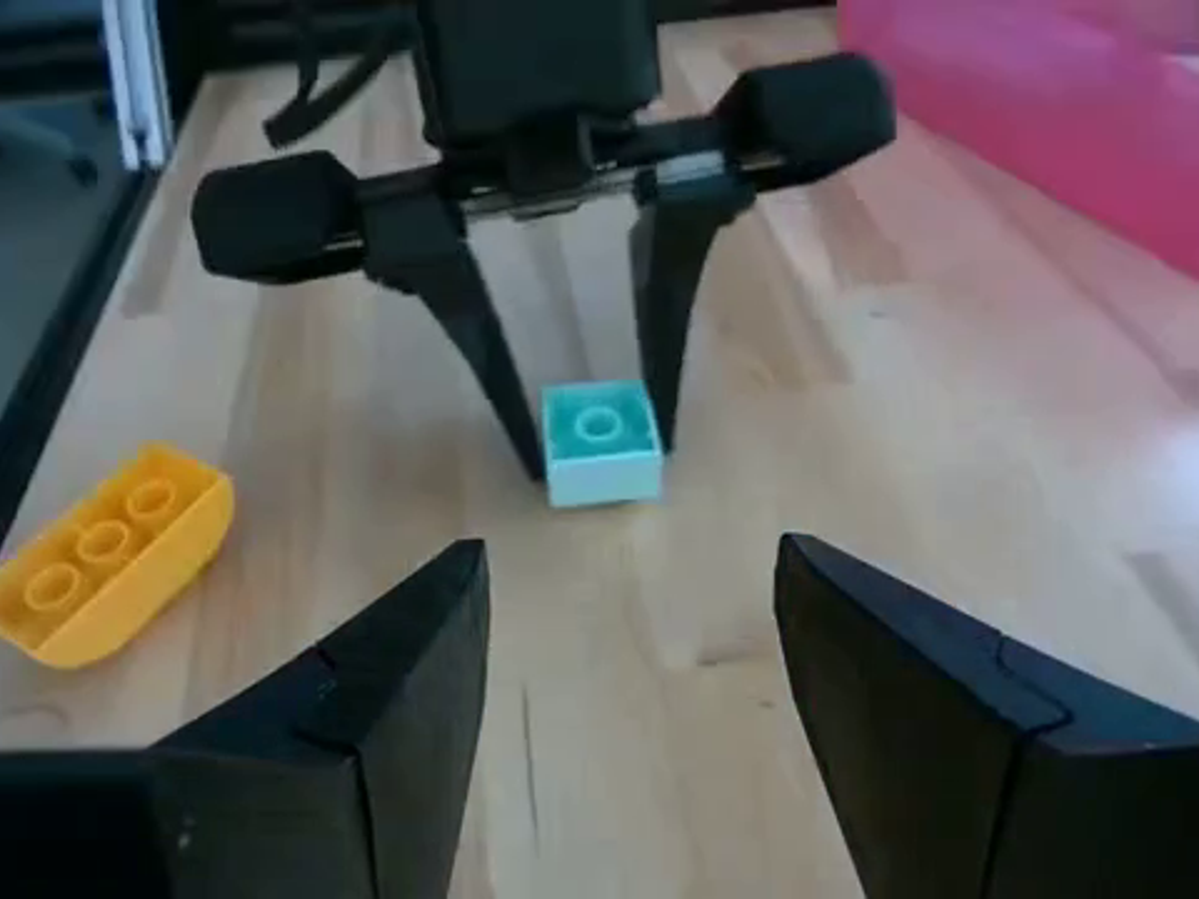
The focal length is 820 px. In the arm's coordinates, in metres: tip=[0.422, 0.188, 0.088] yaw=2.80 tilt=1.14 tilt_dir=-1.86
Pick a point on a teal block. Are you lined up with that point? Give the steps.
Teal block: pixel (598, 448)
Going straight down, the gripper lands at: (672, 841)
Gap right in the image ~ -0.012 m
Gap up in the image ~ 0.097 m
Image right, in the arm's axes = (cos(yaw), sin(yaw)) = (cos(2.80), sin(2.80)) = (-0.942, 0.335)
Image up, in the arm's axes = (-sin(yaw), cos(yaw)) = (-0.335, -0.942)
Move = gap right * image right + gap up * image up = -0.012 * (-0.942, 0.335) + 0.097 * (-0.335, -0.942) = (-0.021, -0.095) m
New position = tip + move = (0.422, 0.188) + (-0.021, -0.095) = (0.401, 0.093) m
Distance to move = sqrt((-0.021)**2 + (-0.095)**2) = 0.097 m
Lined up (within 0.02 m)? 0.097 >= 0.02, so no
